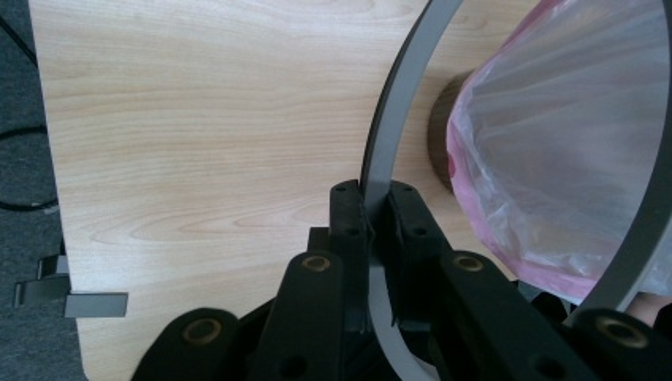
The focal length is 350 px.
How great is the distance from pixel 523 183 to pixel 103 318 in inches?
15.30

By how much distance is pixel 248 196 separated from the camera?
1.122 feet

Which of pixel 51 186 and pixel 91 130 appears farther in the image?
pixel 51 186

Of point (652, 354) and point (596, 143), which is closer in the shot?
point (652, 354)

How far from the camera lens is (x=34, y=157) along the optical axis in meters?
0.80

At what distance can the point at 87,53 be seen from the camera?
27.4 cm

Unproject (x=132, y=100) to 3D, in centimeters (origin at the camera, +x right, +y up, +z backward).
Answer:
(-17.4, 7.7, -29.1)

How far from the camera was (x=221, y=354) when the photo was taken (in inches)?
2.11

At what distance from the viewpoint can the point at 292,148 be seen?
1.162ft

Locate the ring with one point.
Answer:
(379, 197)

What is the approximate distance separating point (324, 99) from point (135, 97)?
17.4 cm

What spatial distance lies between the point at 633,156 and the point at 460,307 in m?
0.26

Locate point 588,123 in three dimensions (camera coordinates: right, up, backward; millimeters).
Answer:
(190, 52, -258)

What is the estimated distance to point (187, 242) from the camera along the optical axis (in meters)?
0.32

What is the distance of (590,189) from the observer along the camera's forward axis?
266 millimetres

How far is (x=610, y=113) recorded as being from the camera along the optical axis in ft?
0.81

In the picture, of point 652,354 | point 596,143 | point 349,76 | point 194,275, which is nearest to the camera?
point 652,354

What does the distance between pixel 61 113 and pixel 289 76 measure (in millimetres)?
194
